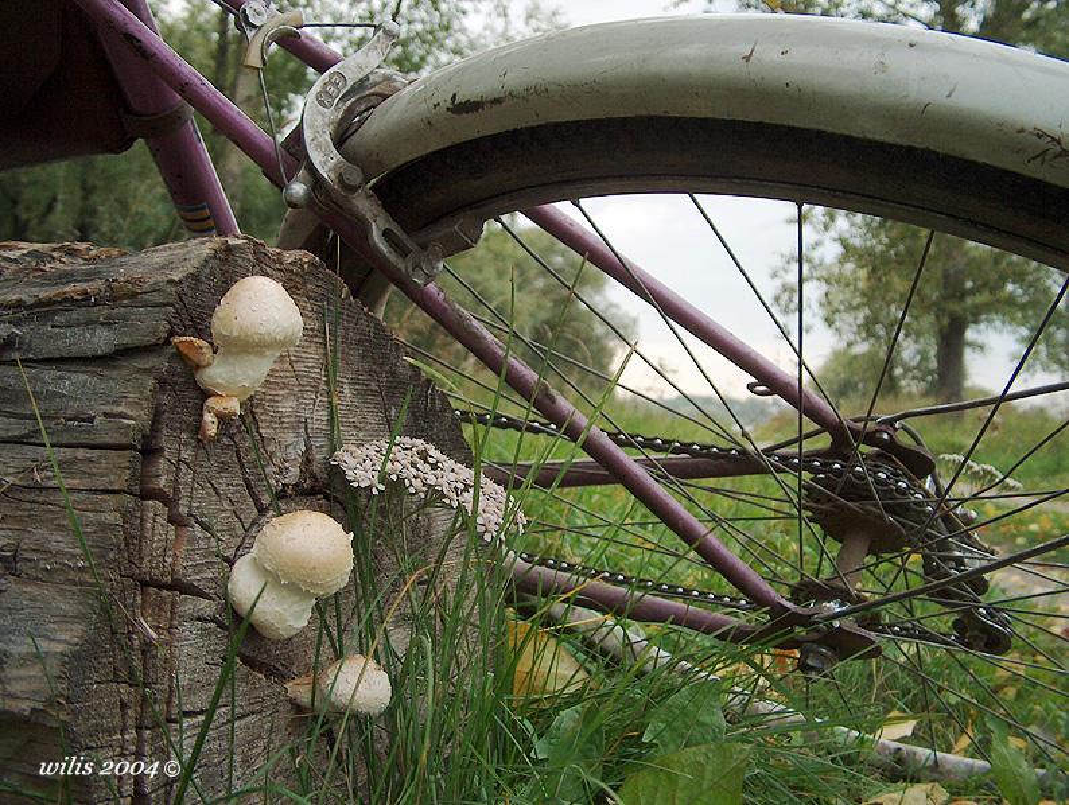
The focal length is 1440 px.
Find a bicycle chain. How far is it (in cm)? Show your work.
Position in the image: (825, 490)
Edge pixels: (454, 413), (1007, 619)
Size in pixels = √((1007 − 454)² + (619 − 413)²) = 590 px
True size ≈ 36.5 cm
Depth = focal length × true size / size in pixels = 1440 × 36.5 / 590 = 89.1 cm
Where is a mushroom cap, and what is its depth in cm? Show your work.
Position in the image: (306, 551)
Edge pixels: (259, 535), (352, 568)
Size in pixels = √((352 − 259)² + (568 − 535)²) = 99 px
True size ≈ 4.3 cm
Depth = focal length × true size / size in pixels = 1440 × 4.3 / 99 = 62.5 cm
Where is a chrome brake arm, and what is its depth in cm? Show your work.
Position in the image: (348, 175)
Edge pixels: (331, 67), (418, 283)
Size in pixels = √((418 − 331)² + (283 − 67)²) = 233 px
True size ≈ 12.0 cm
Depth = focal length × true size / size in pixels = 1440 × 12.0 / 233 = 74.2 cm
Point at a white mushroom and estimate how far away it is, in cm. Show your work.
Position in the image: (241, 346)
Edge pixels: (201, 438), (276, 283)
Size in pixels = √((276 − 201)² + (438 − 283)²) = 172 px
True size ≈ 7.7 cm
Depth = focal length × true size / size in pixels = 1440 × 7.7 / 172 = 64.5 cm
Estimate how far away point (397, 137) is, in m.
0.727
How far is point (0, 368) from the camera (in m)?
0.670
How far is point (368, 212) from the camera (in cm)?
74.2
